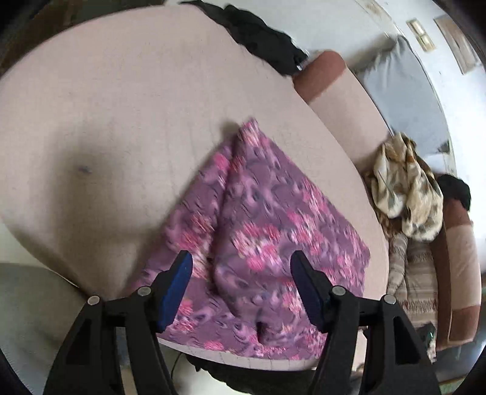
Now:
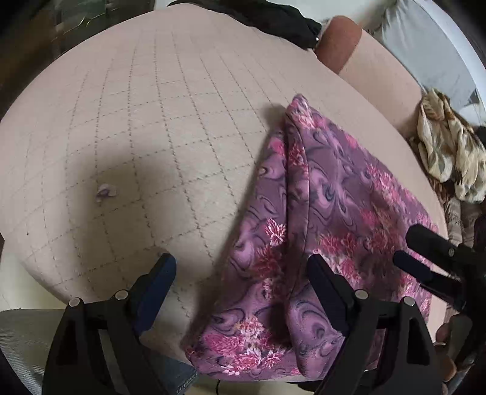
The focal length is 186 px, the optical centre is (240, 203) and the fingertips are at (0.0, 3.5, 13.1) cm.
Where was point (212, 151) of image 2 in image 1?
[166, 151]
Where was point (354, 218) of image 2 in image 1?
[279, 216]
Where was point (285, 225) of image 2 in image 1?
[218, 213]
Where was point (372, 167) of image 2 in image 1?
[306, 180]
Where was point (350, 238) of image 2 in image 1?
[273, 230]
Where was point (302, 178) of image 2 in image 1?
[238, 181]
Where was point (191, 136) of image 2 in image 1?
[154, 136]
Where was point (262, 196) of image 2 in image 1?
[195, 194]
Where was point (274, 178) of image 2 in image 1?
[207, 182]
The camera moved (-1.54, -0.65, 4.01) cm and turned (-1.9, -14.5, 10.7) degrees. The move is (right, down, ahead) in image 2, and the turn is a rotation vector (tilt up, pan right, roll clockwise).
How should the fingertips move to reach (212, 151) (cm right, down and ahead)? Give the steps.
Same point in image 1: (166, 151)
Lens distortion: small
Without the rotation = (166, 151) rotated by (1.9, 14.5, -10.7) degrees = (208, 158)
Disparity in y = 158 − 151 = 7 px, too small to triangulate
Depth ≈ 14.7 cm
Right of the camera = (x − centre x) × depth / focal length = (212 − 240) × 14.7 / 186 = -2.2 cm
Down from the camera = (y − centre y) × depth / focal length = (151 − 203) × 14.7 / 186 = -4.1 cm
Offset = (right, down, depth) − fingertips = (-2.2, -4.1, 14.7) − (0.0, 3.5, 13.1) = (-2.2, -7.6, 1.6) cm
Between the fingers? no
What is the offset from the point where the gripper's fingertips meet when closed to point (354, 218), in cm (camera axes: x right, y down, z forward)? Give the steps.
Same point in image 1: (279, 216)
Lens distortion: too large to triangulate
Depth ≈ 14.5 cm
Right of the camera ≈ 10.3 cm
Down from the camera ≈ 1.3 cm
Offset = (right, down, depth) − fingertips = (10.3, 1.3, 14.5) − (0.0, 3.5, 13.1) = (10.3, -2.2, 1.4) cm
Between the fingers? no
